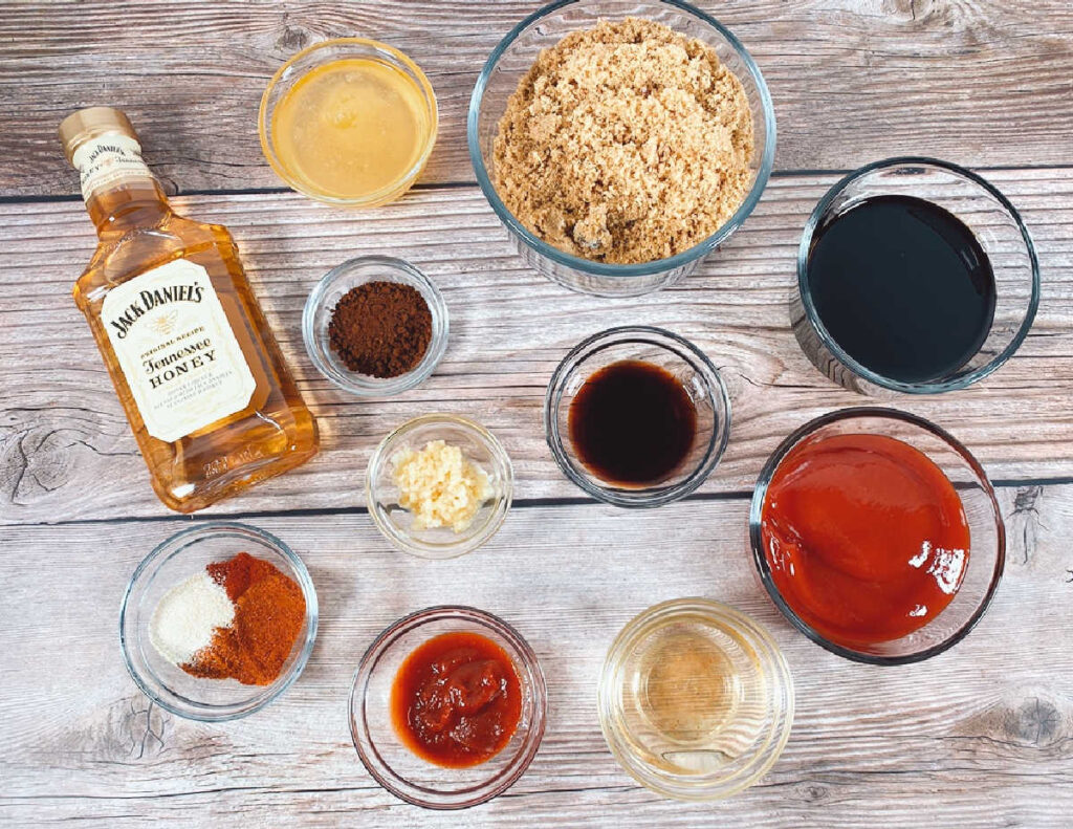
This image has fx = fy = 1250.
Judging from the image, the jack daniel's bottle @ 181,329 is about 7.3 in long.
The jack daniel's bottle @ 181,329 measures 2.9 in across.
The bowl of dark soy sauce @ 913,278 is approximately 4.3 in in width.
Measured in 3D, the distance from the glass bowl @ 975,515 to the bowl of dark soy sauce @ 913,278 is 4.3 in.
A grasp on the glass bowl @ 975,515 requires a jaw opening of about 4.5 in.
